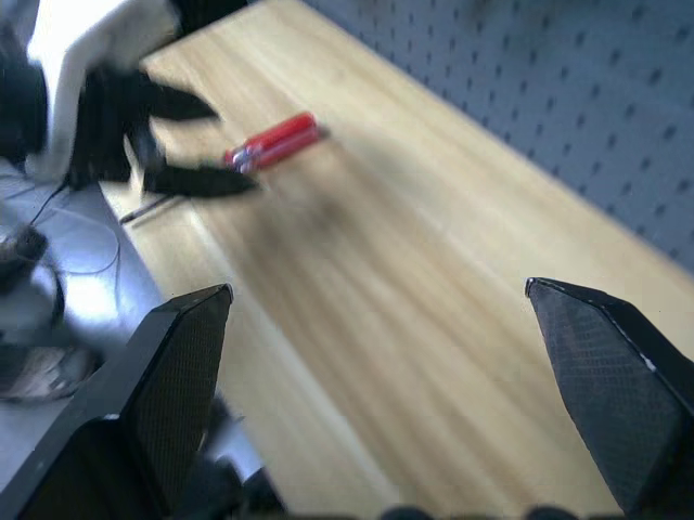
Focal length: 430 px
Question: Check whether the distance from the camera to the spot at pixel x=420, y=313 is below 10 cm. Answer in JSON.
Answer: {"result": false}

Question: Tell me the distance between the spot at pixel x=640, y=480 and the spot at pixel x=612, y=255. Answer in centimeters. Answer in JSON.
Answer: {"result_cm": 26.7}

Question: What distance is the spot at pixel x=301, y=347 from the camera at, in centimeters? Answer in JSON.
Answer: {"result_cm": 28.3}

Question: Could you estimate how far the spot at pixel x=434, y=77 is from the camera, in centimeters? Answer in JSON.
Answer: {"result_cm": 37.8}

